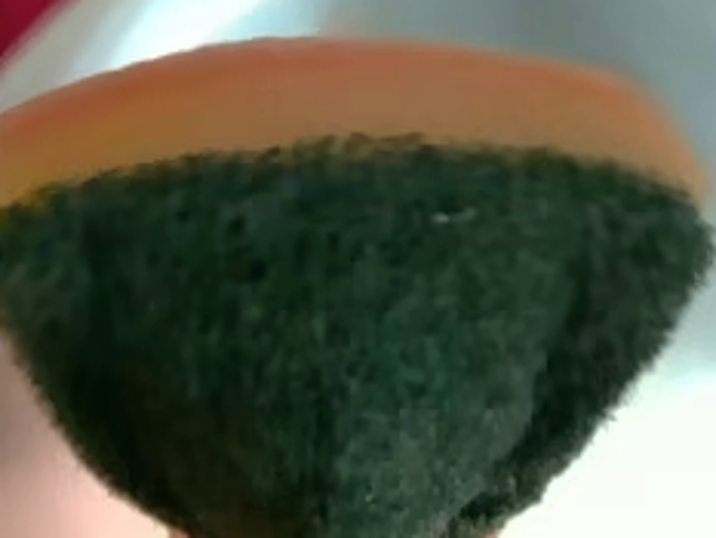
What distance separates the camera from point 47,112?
8.2cm

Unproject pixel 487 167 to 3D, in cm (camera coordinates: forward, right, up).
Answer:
(7.5, 1.0, 0.8)

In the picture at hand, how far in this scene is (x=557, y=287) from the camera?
0.079 m

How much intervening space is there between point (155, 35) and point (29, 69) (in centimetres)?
1.8

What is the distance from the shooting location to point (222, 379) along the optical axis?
2.96 inches

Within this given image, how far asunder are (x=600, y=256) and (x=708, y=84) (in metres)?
0.101

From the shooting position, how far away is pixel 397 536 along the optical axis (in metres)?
0.078

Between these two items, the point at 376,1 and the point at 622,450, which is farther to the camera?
the point at 622,450

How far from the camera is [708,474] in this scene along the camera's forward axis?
190 millimetres

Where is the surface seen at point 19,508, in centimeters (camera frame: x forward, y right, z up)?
(14.8, -5.0, -3.6)

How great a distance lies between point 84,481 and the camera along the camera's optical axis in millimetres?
151

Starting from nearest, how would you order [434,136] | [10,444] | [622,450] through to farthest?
[434,136]
[10,444]
[622,450]

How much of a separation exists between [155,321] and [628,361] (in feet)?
0.126

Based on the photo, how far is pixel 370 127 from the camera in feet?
0.246

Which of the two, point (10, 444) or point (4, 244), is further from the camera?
point (10, 444)

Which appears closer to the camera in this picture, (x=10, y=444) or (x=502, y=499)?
(x=502, y=499)

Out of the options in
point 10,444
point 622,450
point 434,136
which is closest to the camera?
point 434,136

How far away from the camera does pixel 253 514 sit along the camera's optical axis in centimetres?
7.8

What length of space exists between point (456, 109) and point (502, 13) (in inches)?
3.21

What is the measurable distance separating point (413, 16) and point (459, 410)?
3.42 inches

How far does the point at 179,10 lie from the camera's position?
13.9 cm

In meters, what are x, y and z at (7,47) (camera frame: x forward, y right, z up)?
(0.135, -0.048, 0.030)

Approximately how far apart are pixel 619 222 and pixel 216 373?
0.034m
